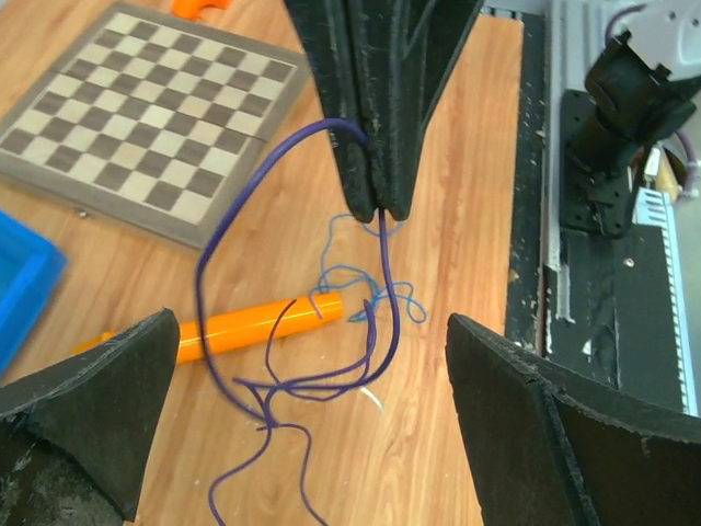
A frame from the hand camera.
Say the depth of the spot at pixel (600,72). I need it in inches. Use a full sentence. Relative to the camera, the spot at pixel (600,72) sits at a depth of 18.0 inches.
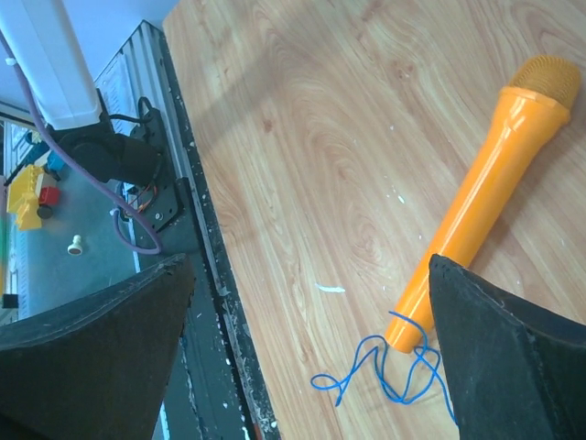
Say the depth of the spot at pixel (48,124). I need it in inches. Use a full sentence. Relative to the camera, the spot at pixel (48,124) sits at a depth of 17.8 inches.
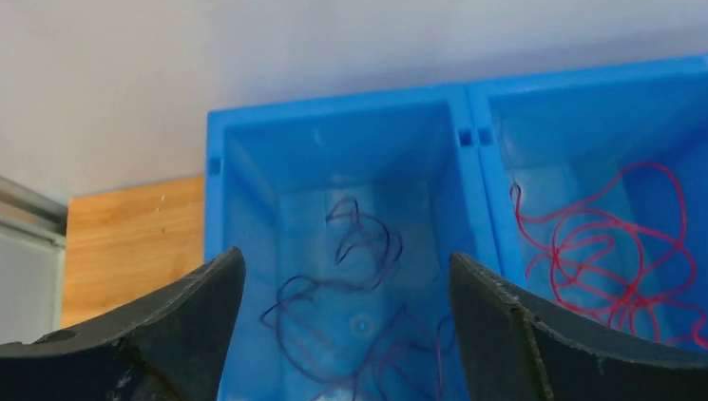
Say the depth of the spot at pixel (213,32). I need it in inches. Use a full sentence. Relative to the camera, the spot at pixel (213,32) sits at a depth of 8.5 inches.
